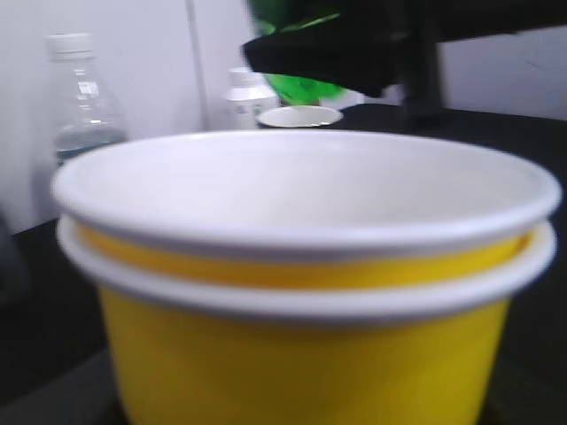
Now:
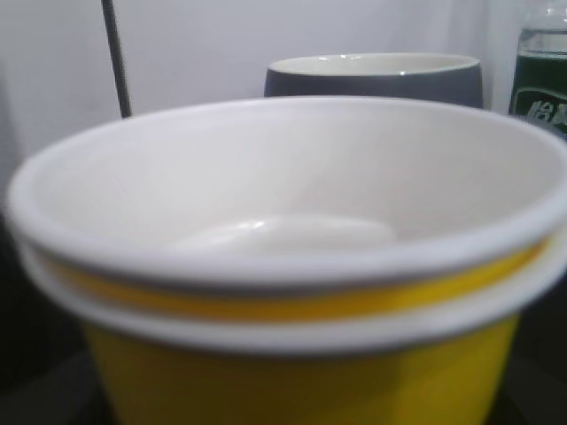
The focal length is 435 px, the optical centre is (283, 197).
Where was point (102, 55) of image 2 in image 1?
out of view
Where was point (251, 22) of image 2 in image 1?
[11, 147]
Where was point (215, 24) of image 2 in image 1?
out of view
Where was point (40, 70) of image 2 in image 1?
out of view
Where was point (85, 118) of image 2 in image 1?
out of view
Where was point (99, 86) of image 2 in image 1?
out of view
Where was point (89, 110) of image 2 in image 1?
out of view
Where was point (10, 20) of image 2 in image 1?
out of view
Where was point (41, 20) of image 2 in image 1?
out of view
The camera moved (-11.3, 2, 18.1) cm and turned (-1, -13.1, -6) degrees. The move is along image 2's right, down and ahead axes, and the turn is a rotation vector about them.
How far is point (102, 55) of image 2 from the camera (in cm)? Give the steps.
Match in image 1: out of view, so can't triangulate
Depth by eye: about 19.3 cm
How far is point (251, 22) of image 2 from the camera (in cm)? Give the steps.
Match in image 1: (11, 147)
Lens distortion: small
Corrected for the turn = (11, 147) rotated by (1, 13.1, 6) degrees = (139, 124)
Parallax in x = 139 - 251 = -112 px
Pixels from centre = 139 - 283 = -144 px
Depth = (focal length * move right - pixels from centre * move ahead) / parallax = (435 * (-11.3) - (-144) * 18.1) / (-112) = (-4915.5 - (-2606.4)) / (-112) = -2309.1 / (-112) = 20.6 cm
